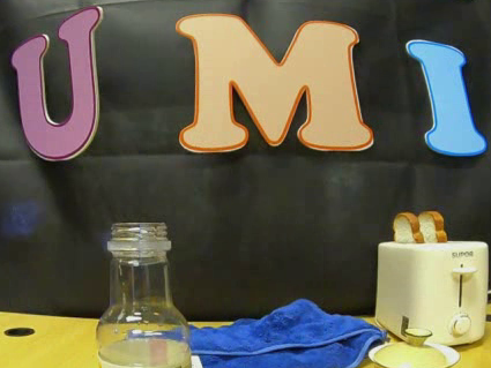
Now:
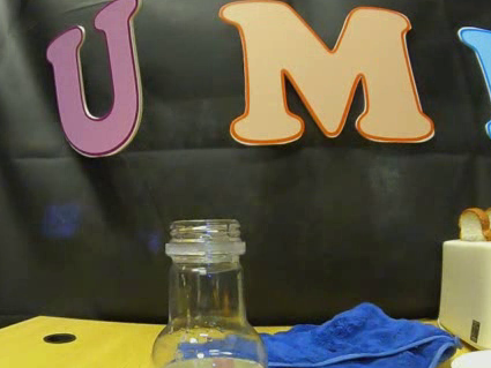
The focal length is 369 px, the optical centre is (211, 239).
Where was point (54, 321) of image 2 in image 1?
[14, 316]
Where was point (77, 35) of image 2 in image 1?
[42, 43]
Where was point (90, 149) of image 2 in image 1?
[49, 153]
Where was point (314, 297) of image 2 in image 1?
[258, 294]
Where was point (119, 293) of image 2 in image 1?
[74, 289]
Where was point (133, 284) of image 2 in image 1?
[87, 281]
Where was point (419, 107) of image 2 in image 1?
[360, 117]
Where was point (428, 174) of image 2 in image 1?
[366, 180]
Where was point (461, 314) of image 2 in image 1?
[393, 310]
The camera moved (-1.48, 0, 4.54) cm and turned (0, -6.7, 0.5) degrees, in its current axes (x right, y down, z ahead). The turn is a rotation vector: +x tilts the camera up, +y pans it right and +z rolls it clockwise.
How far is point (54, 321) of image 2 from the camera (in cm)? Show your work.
Match in image 1: (14, 316)
Lens distortion: too large to triangulate
Estimated depth ≈ 64.5 cm
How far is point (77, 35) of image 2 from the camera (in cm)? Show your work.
Match in image 1: (42, 43)
Lens distortion: too large to triangulate
Estimated depth ≈ 58.2 cm
